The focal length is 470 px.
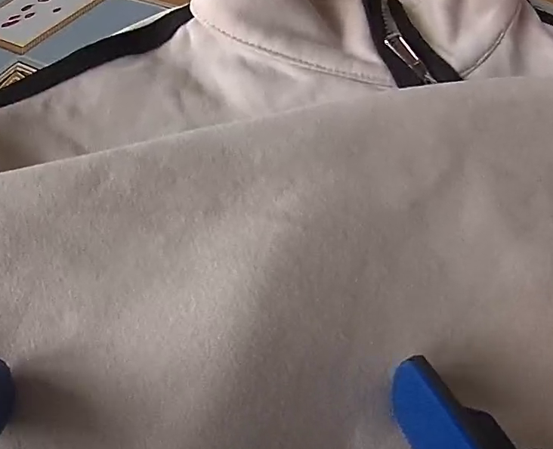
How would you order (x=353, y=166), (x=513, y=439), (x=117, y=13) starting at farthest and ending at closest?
(x=117, y=13) > (x=353, y=166) > (x=513, y=439)

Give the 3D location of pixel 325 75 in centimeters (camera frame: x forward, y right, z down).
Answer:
(18.2, 2.1, -6.0)

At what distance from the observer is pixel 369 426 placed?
106 mm

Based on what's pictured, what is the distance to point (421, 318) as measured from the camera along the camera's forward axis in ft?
0.406

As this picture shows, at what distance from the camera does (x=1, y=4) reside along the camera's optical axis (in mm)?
225

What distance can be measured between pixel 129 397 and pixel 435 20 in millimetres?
224

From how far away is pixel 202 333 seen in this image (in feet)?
0.353

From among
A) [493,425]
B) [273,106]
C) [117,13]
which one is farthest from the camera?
[117,13]

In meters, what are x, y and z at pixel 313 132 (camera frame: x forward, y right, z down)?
(0.147, 0.012, -0.029)

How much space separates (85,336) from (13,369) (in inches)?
0.82

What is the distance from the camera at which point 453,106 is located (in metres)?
0.162

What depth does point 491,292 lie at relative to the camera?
5.16 inches

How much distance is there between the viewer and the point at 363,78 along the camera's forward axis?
18.3 centimetres

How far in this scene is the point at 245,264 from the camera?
0.386 feet

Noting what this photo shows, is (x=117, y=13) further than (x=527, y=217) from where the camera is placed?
Yes

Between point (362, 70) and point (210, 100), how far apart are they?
0.211ft

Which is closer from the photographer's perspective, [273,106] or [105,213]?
[105,213]

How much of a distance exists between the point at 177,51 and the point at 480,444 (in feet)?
0.587

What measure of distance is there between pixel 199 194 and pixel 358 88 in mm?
88

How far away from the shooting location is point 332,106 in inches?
6.14

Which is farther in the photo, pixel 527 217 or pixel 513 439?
pixel 527 217

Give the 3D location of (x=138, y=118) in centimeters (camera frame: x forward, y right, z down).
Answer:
(16.4, -5.0, -4.0)

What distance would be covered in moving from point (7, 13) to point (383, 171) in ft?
0.756
